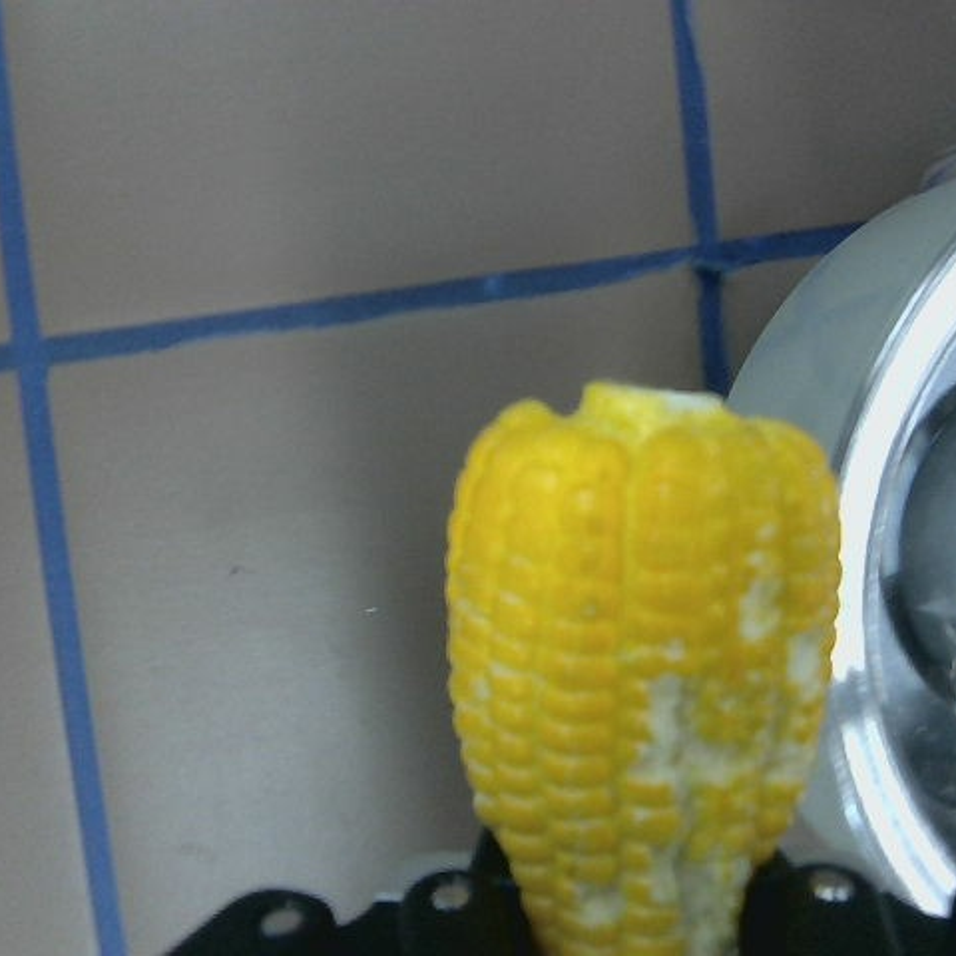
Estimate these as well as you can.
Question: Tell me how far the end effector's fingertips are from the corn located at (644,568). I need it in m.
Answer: 0.078 metres in a straight line.

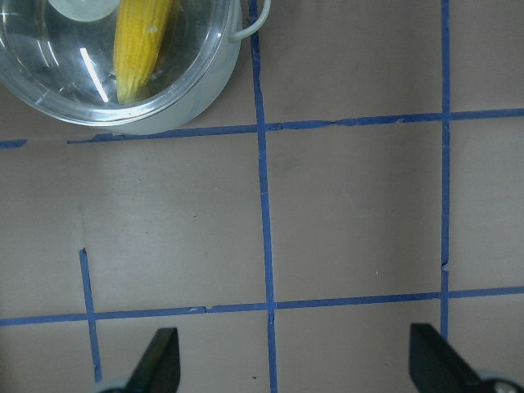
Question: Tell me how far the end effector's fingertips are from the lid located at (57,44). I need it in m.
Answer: 0.377 metres in a straight line.

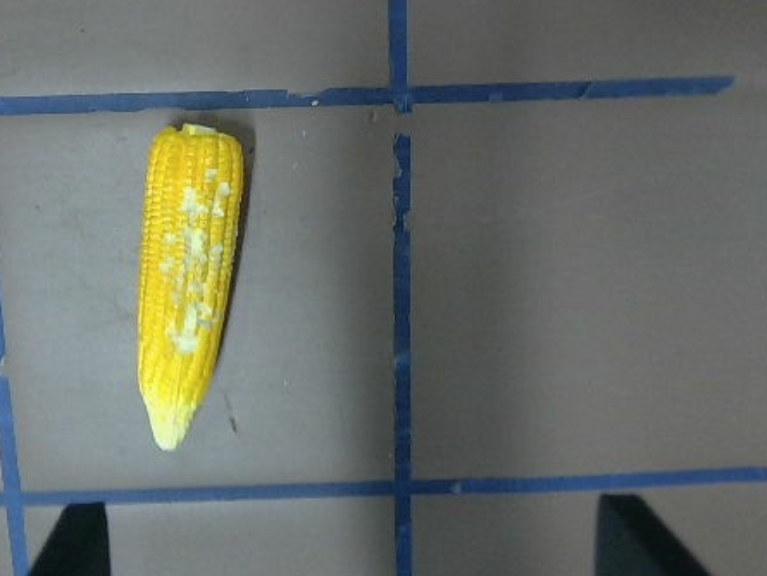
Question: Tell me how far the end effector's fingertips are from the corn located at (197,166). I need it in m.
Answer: 0.271 metres in a straight line.

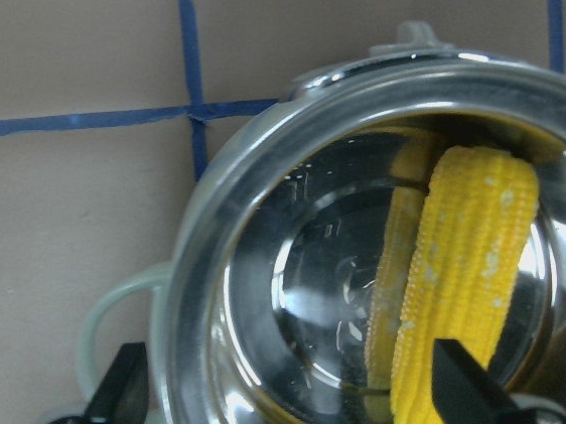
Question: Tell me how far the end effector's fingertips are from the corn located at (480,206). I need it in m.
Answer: 0.122 metres in a straight line.

